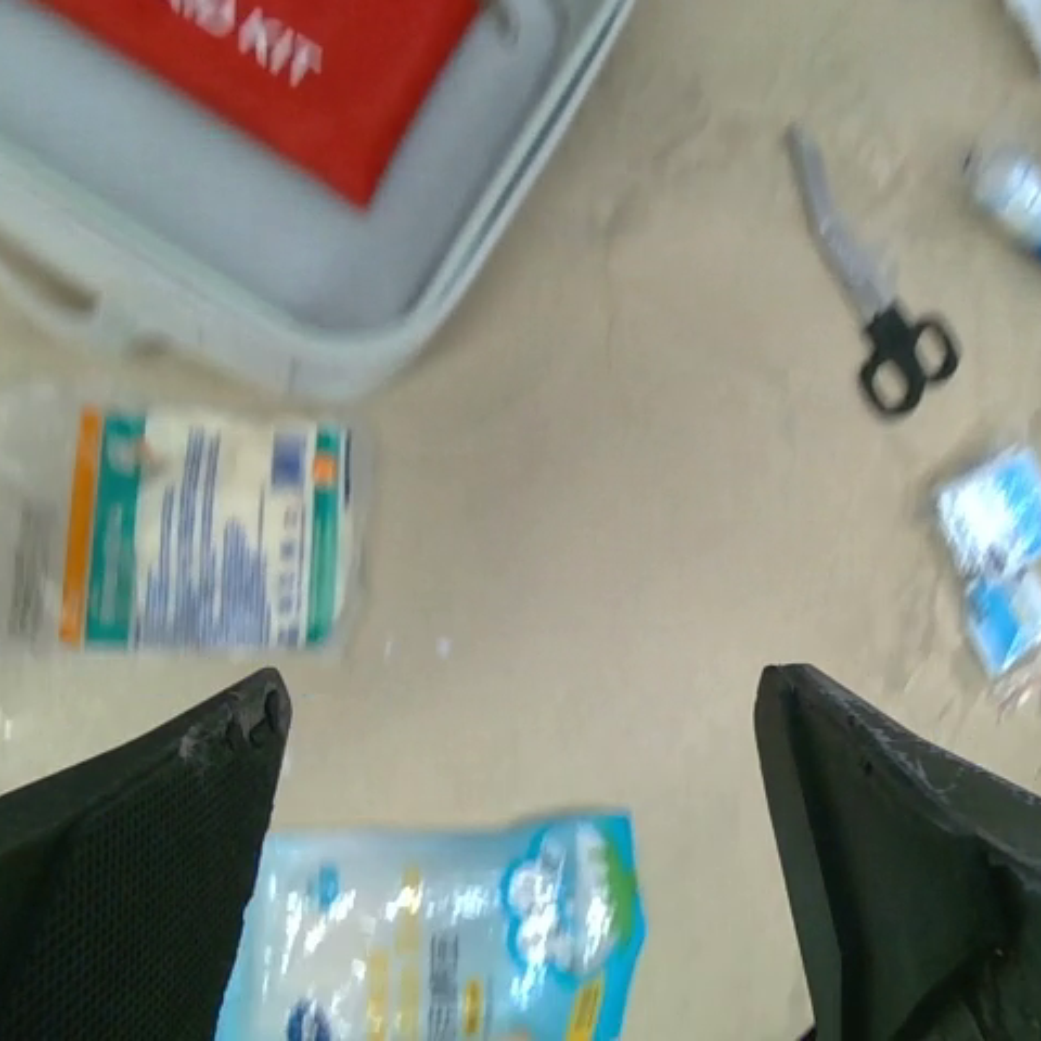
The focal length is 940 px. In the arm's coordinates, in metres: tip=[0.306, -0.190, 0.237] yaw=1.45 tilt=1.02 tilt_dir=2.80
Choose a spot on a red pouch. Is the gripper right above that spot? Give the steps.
Red pouch: pixel (315, 70)
Spot straight below the gripper: (363, 679)
Gap right in the image ~ -0.031 m
Gap up in the image ~ 0.218 m
Image right, in the arm's axes = (cos(yaw), sin(yaw)) = (cos(1.45), sin(1.45)) = (0.121, 0.993)
Image up, in the arm's axes = (-sin(yaw), cos(yaw)) = (-0.993, 0.121)
Move = gap right * image right + gap up * image up = -0.031 * (0.121, 0.993) + 0.218 * (-0.993, 0.121) = (-0.220, -0.004) m
Target = tip + move = (0.306, -0.190) + (-0.220, -0.004) = (0.086, -0.194) m
Length of the move = sqrt((-0.220)**2 + (-0.004)**2) = 0.220 m
Lined up (within 0.02 m)? 0.220 >= 0.02, so no
